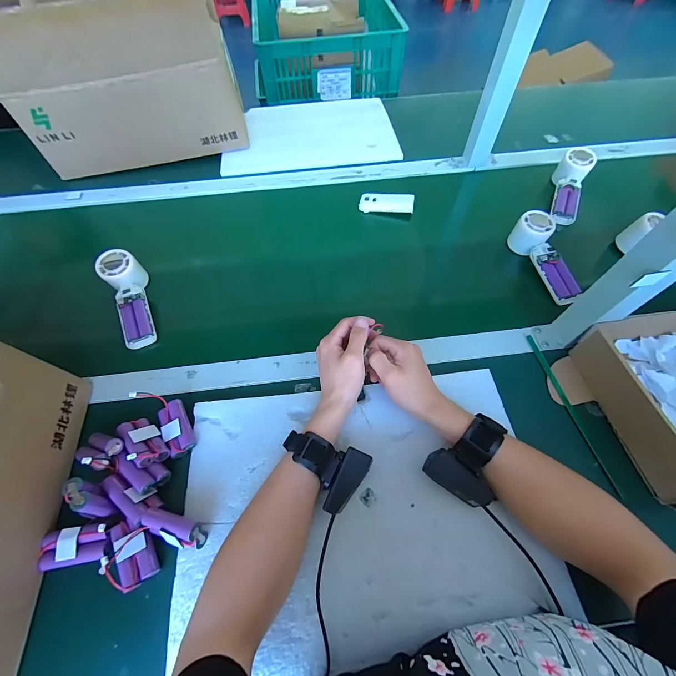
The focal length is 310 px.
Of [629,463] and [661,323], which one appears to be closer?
[629,463]

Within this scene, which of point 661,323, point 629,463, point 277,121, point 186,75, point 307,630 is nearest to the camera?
point 307,630

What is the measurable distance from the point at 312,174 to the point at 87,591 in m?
0.74

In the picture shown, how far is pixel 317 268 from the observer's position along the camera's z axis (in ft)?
2.20

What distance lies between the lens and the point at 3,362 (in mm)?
314

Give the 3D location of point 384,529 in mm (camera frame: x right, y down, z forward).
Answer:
(52, 211, 343)

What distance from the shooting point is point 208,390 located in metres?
0.43

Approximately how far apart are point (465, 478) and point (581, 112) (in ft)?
3.97

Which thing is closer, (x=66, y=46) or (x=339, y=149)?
(x=66, y=46)

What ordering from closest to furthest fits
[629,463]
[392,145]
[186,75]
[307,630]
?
[307,630] → [629,463] → [186,75] → [392,145]

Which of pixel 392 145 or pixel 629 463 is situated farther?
pixel 392 145

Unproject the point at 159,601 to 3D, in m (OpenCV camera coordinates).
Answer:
(-0.184, 0.272, 0.320)

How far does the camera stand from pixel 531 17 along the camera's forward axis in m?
0.47

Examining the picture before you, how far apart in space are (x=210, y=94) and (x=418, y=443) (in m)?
0.73

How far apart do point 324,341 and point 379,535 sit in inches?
8.87

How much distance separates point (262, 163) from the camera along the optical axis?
2.318ft

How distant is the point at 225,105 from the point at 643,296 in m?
0.77

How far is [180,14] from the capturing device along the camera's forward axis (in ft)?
1.60

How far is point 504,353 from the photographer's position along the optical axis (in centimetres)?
48.0

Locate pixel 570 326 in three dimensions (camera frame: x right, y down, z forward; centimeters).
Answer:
(33.0, -1.6, 44.2)

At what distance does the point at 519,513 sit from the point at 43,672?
498 mm

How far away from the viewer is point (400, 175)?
0.68 metres

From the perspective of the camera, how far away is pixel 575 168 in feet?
1.97
